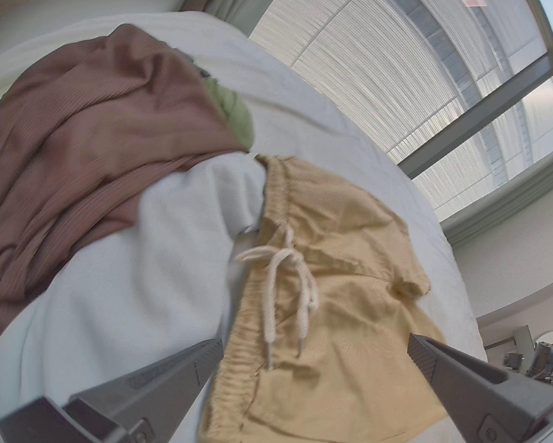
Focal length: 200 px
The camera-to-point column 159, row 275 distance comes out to 112 millimeters.
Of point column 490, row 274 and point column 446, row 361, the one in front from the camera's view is point column 446, row 361.
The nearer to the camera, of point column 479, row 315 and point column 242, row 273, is point column 242, row 273.
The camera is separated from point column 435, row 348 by 55 millimeters.
